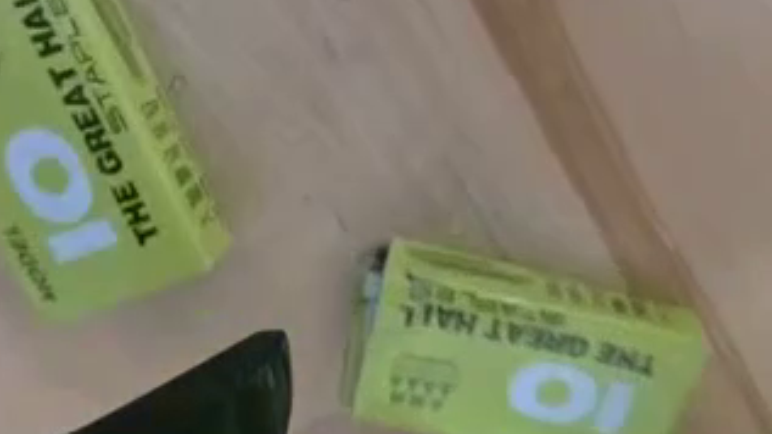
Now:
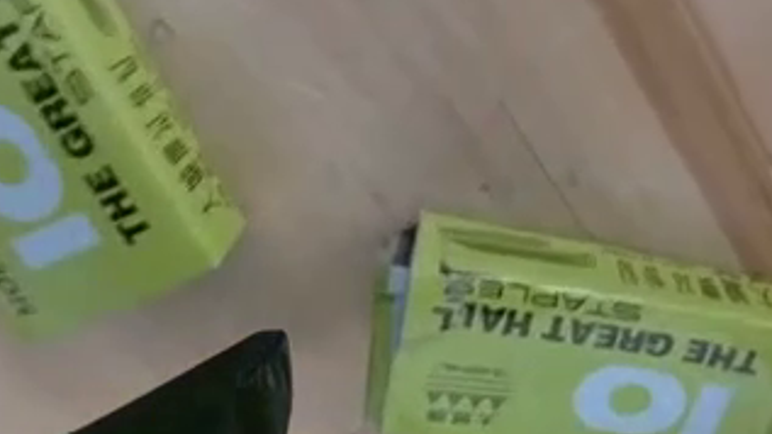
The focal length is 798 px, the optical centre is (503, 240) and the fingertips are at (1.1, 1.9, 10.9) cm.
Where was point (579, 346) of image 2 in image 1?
[513, 344]
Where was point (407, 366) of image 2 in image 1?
[376, 355]
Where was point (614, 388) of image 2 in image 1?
[541, 382]
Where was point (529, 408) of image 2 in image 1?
[472, 395]
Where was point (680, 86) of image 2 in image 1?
[583, 149]
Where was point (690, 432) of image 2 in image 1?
[601, 423]
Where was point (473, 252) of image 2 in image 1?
[431, 266]
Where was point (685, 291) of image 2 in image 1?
[599, 305]
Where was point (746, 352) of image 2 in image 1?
[646, 356]
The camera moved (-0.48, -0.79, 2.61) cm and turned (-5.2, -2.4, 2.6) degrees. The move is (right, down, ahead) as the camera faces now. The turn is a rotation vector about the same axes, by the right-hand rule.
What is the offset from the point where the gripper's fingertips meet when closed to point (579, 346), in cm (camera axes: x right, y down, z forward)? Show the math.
In image 1: (513, 344)
Lens distortion: small
Without the rotation = (513, 344) rotated by (5.2, 2.4, -2.6) degrees = (549, 270)
Disparity in y = 270 - 346 = -76 px
Pixels from centre = 270 - 240 = 30 px
Depth = (focal length · move down - pixels from centre · move ahead) / disparity = (798 · (-0.79) - 30 · 2.61) / (-76) = (-630.42 - 78.3) / (-76) = -708.72 / (-76) = 9.3 cm
Right of the camera = (x - centre x) · depth / focal length = (579 - 503) · 9.3 / 798 = 0.9 cm
Down from the camera = (y - centre y) · depth / focal length = (346 - 240) · 9.3 / 798 = 1.2 cm
From the fingertips = (right, down, depth) - fingertips = (0.9, 1.2, 9.3) - (1.1, 1.9, 10.9) = (-0.2, -0.7, -1.6) cm
Between the fingers? maybe
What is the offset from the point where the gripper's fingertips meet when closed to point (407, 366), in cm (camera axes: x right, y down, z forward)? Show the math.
In image 1: (376, 355)
Lens distortion: small
Without the rotation = (376, 355) rotated by (5.2, 2.4, -2.6) degrees = (415, 286)
Disparity in y = 286 - 366 = -80 px
Pixels from centre = 286 - 240 = 46 px
Depth = (focal length · move down - pixels from centre · move ahead) / disparity = (798 · (-0.79) - 46 · 2.61) / (-80) = (-630.42 - 120.06) / (-80) = -750.48 / (-80) = 9.4 cm
Right of the camera = (x - centre x) · depth / focal length = (407 - 503) · 9.4 / 798 = -1.1 cm
Down from the camera = (y - centre y) · depth / focal length = (366 - 240) · 9.4 / 798 = 1.5 cm
From the fingertips = (right, down, depth) - fingertips = (-1.1, 1.5, 9.4) - (1.1, 1.9, 10.9) = (-2.2, -0.4, -1.5) cm
Between the fingers? maybe
